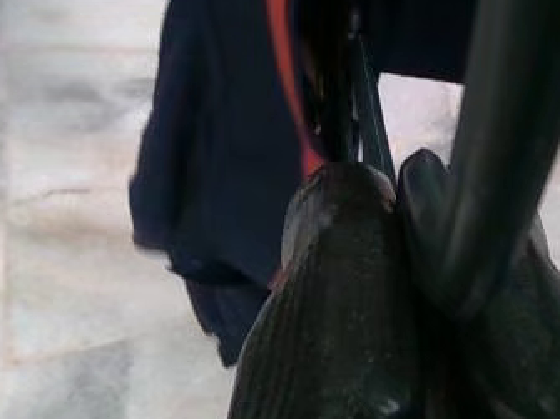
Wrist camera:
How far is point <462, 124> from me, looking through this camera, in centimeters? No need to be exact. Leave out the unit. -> 6
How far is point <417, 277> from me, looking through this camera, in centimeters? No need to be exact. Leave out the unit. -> 7
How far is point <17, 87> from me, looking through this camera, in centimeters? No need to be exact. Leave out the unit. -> 92
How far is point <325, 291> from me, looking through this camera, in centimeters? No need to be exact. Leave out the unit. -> 6
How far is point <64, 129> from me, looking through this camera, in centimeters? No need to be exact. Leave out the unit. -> 89
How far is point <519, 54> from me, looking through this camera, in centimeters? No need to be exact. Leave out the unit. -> 6
